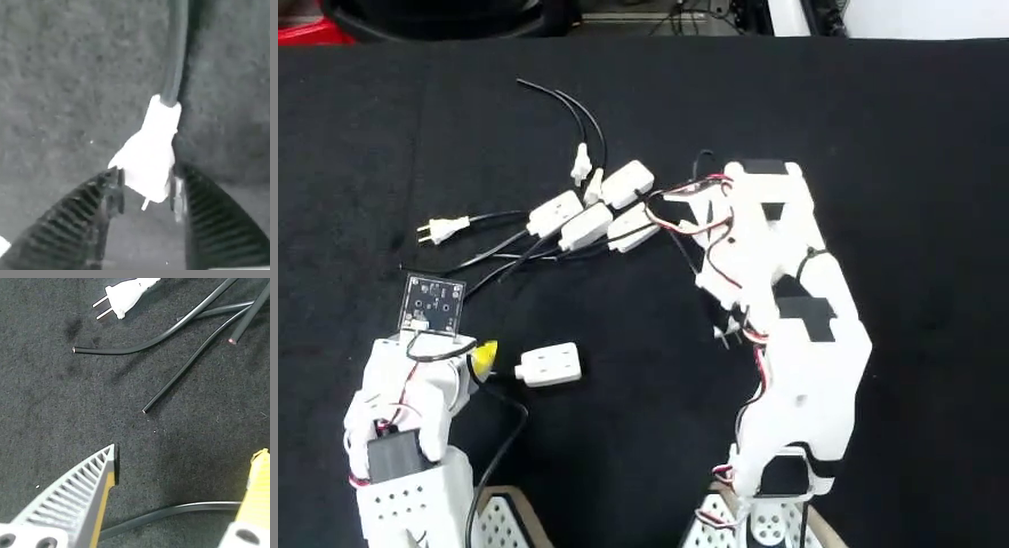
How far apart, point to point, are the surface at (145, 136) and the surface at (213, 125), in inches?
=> about 0.9 inches
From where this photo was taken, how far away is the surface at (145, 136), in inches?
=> about 4.5 inches
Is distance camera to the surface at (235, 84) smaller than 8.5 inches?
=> yes
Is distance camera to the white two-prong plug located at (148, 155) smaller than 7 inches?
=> yes
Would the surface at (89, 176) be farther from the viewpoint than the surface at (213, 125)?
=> yes
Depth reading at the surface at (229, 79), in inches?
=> about 3.5 inches
